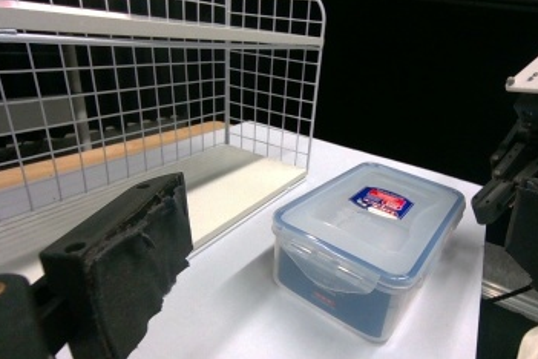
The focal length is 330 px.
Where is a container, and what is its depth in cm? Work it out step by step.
Position in the image: (371, 238)
Endpoints: (300, 197), (427, 275)
Span in the image = √((427 − 300)² + (275 − 197)²) = 149 px
Actual span ≈ 12.3 cm
Depth = focal length × actual span ÷ span in the image = 330 × 12.3 ÷ 149 = 27.2 cm
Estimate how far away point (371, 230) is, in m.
0.265
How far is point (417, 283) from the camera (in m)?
0.230
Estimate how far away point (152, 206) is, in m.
0.078
